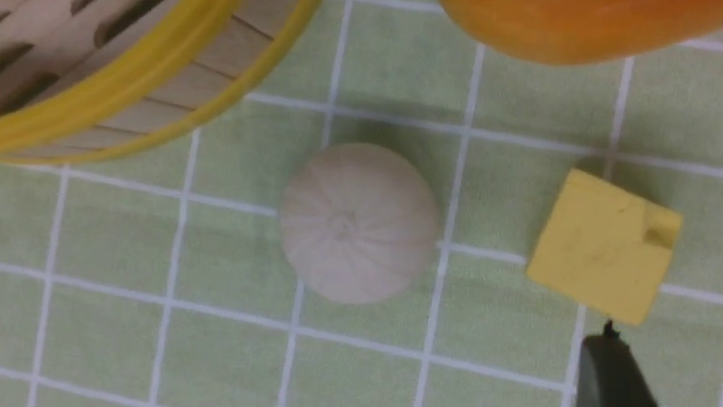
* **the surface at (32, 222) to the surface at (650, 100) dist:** 23.1 cm
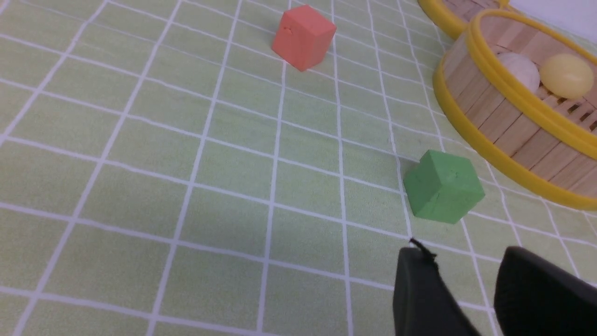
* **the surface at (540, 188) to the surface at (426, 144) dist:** 10.8 cm
